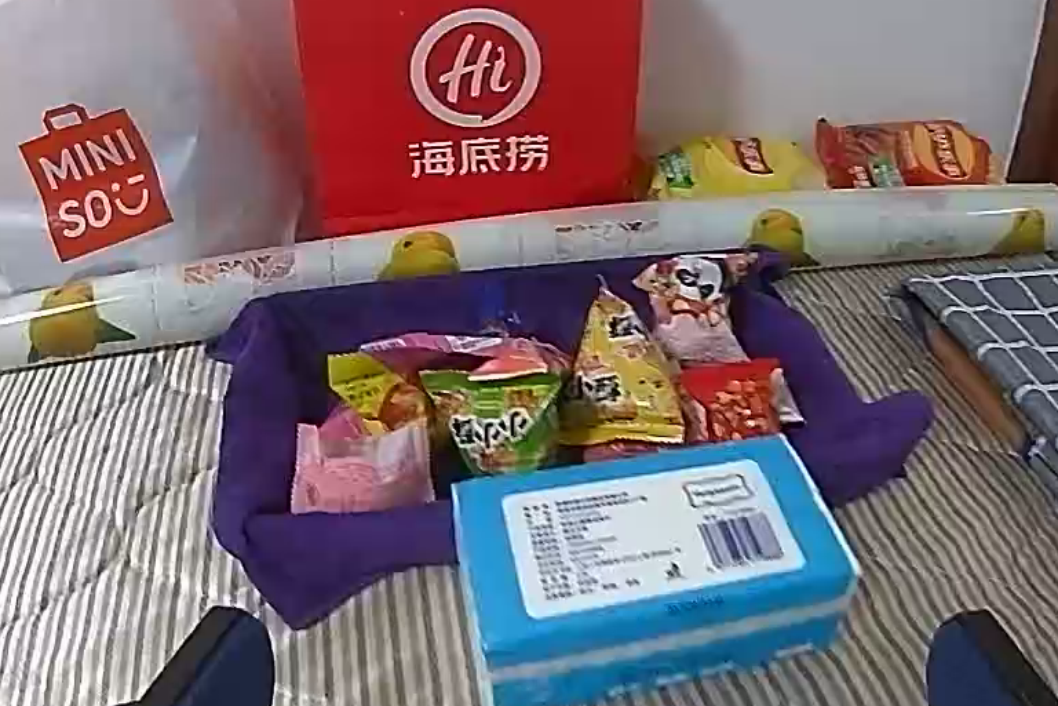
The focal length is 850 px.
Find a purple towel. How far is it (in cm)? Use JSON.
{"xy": [305, 560], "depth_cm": 36.5}
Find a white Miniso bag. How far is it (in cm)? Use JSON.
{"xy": [66, 44], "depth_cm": 39.9}
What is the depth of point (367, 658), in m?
0.355
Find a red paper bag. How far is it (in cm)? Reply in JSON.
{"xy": [464, 19], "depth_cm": 49.6}
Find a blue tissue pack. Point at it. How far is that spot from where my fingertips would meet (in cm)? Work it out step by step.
Where the fingertips would meet: pixel (597, 603), depth ≈ 13.1 cm
Blue tissue pack: pixel (695, 560), depth ≈ 33.1 cm
Ahead = object depth - fingertip depth = 33.1 - 13.1 = 20.0 cm
Right of the fingertips ≈ 3.8 cm
Down from the fingertips ≈ 3.6 cm
Distance = sqrt(ahead^2 + right^2 + down^2) = sqrt(20.0^2 + 3.8^2 + 3.6^2) = 20.7 cm
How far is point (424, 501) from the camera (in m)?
0.407
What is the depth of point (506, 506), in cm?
35.1
